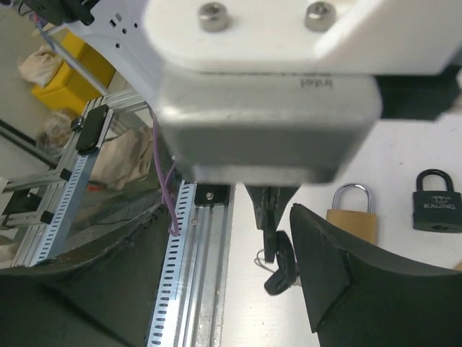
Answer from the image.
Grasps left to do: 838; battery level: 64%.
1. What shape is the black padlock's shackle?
It is shaped like an upside-down U.
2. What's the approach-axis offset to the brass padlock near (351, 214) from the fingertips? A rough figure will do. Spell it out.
thirteen centimetres
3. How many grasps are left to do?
838 grasps
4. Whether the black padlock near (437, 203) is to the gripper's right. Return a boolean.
true
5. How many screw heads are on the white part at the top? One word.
Two
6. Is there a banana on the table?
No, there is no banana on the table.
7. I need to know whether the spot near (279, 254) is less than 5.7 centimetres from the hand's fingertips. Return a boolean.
true
